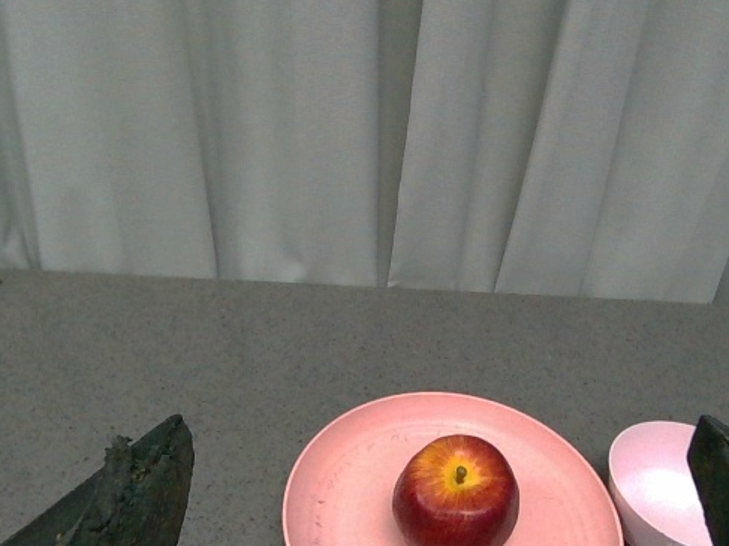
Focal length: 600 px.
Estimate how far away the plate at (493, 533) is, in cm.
39.7
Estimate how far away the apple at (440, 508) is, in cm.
37.0
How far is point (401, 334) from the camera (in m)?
0.626
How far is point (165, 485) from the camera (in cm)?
8.7
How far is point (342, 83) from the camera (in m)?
0.573
